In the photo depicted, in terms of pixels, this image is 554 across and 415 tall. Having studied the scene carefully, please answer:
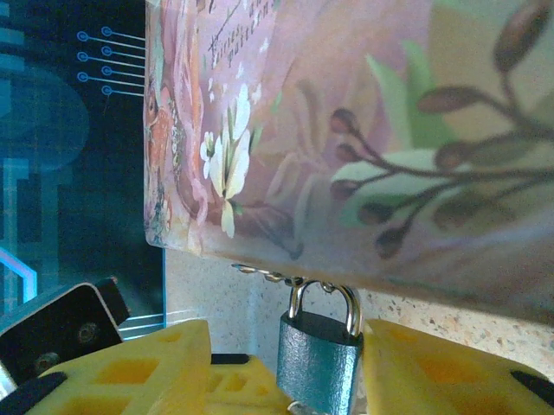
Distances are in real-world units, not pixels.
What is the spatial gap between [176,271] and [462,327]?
0.457 m

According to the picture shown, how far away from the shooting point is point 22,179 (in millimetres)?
567

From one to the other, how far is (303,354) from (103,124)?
663mm

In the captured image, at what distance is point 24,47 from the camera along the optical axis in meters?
0.571

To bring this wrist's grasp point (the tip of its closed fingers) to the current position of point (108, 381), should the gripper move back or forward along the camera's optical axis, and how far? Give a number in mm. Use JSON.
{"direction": "back", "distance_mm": 25}

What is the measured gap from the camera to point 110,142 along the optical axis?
0.634m

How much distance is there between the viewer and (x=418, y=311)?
133 millimetres

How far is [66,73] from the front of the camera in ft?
1.968

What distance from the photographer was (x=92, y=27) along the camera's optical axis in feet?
2.036

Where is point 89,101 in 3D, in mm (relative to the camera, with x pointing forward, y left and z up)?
(618, 347, 202)

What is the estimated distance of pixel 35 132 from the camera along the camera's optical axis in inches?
22.69

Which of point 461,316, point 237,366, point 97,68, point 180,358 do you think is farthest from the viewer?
point 97,68

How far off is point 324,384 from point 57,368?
62mm

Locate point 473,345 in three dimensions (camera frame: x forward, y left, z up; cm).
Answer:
(11.3, -6.6, -4.6)

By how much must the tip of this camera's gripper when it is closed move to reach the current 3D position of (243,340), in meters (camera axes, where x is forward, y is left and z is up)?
(0.193, 0.031, -0.075)

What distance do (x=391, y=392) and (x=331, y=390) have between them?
0.087ft

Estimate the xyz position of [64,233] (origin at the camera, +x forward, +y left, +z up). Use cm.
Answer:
(59.5, 37.9, -4.1)

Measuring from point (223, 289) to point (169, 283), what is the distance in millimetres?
269

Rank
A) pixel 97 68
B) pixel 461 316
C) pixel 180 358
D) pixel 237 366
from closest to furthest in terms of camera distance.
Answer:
pixel 180 358
pixel 461 316
pixel 237 366
pixel 97 68

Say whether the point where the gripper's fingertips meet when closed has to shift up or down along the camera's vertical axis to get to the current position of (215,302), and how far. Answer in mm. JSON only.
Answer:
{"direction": "down", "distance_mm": 60}

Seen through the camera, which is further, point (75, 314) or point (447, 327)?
point (75, 314)

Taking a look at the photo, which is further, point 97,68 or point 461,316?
point 97,68

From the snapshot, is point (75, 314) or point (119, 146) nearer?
point (75, 314)

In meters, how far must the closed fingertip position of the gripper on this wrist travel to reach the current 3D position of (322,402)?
0.020

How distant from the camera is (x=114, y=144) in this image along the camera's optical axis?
0.638m

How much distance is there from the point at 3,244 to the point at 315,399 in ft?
2.149

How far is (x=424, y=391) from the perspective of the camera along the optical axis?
0.057 meters
